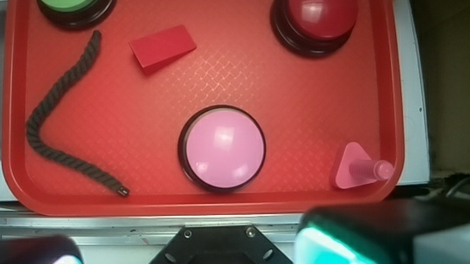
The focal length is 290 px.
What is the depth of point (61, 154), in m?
0.28
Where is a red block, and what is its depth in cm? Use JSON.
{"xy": [163, 48], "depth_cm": 27.9}
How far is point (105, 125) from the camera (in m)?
0.29
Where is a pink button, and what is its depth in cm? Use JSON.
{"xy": [222, 148], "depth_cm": 25.6}
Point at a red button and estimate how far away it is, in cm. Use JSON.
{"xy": [324, 5], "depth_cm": 26.6}
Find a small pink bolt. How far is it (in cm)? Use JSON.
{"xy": [360, 168], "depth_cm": 26.9}
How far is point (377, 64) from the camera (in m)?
0.30
